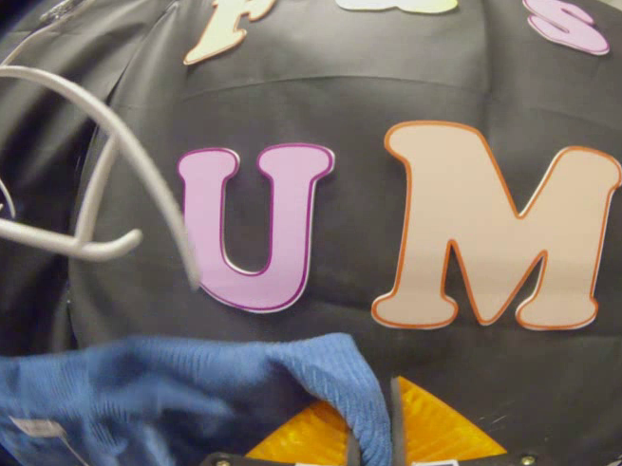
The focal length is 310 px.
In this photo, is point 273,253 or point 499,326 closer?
point 499,326

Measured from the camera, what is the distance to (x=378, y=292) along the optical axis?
0.39 meters

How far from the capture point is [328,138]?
0.42 m

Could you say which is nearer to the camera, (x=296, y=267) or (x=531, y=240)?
(x=531, y=240)

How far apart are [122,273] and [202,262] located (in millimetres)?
218

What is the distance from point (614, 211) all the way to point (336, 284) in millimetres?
443

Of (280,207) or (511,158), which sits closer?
(511,158)

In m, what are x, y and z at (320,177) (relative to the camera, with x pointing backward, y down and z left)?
(-0.417, -0.088, -0.011)

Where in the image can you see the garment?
(142, 392)

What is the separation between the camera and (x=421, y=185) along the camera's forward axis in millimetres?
353

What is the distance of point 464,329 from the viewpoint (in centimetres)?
35.4

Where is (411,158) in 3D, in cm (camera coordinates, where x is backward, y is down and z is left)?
(-35.1, -10.8, -12.1)

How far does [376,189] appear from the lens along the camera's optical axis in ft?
1.28

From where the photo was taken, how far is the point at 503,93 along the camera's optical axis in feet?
1.12

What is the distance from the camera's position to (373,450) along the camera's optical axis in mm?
72

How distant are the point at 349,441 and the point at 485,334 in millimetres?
364

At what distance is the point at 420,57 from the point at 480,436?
524 millimetres

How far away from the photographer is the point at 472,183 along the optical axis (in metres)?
0.33
